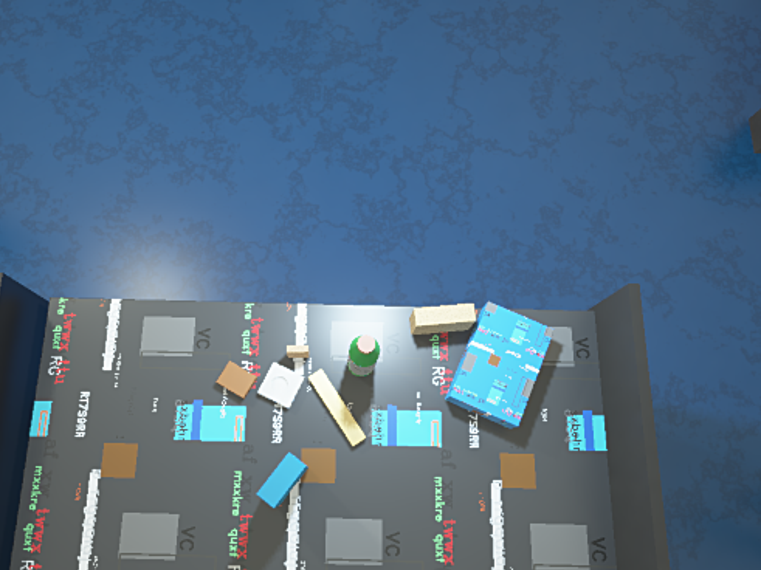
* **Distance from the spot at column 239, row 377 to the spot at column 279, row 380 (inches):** 3
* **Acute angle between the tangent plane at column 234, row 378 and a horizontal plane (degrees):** 1
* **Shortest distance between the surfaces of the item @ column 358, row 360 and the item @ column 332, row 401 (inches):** 2
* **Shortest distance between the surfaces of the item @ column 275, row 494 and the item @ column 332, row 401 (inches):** 4
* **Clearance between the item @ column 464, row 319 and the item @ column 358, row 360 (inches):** 3
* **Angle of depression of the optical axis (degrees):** 71
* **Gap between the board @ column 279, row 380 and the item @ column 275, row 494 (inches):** 3
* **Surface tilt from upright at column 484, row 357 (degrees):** 90
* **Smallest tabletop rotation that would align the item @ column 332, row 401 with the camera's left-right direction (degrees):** 56
